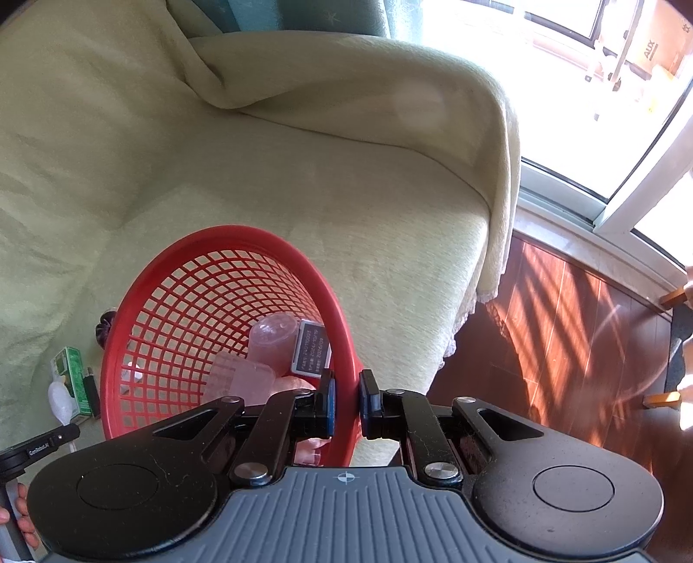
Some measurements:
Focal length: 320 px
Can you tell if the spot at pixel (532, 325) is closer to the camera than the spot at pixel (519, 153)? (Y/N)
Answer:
N
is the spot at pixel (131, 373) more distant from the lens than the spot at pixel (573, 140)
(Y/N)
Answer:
N
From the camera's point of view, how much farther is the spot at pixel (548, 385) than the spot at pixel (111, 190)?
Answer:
The distance from the camera to the spot at pixel (548, 385) minus the distance to the spot at pixel (111, 190) comes out to 181 mm.
